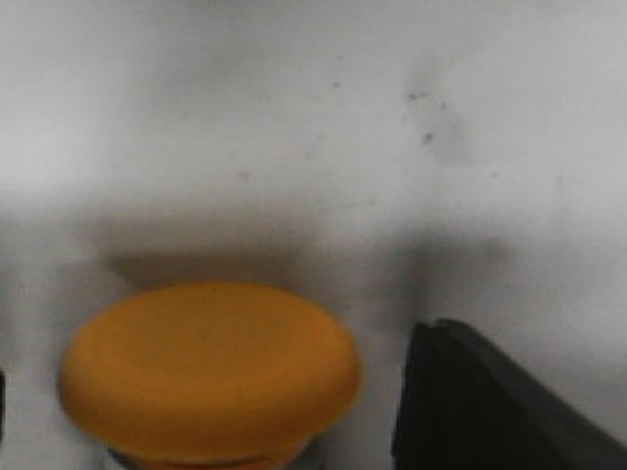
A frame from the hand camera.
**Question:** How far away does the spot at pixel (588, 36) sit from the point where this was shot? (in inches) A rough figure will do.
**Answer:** 5 in

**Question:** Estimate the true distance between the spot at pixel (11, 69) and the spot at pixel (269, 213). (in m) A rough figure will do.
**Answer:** 0.04 m

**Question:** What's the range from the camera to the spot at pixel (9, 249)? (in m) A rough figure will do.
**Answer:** 0.12 m

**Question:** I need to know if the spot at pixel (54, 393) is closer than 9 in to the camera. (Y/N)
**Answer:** Y

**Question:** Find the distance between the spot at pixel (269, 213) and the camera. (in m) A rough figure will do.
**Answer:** 0.13 m

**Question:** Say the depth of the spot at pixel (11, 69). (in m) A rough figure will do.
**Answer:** 0.11 m

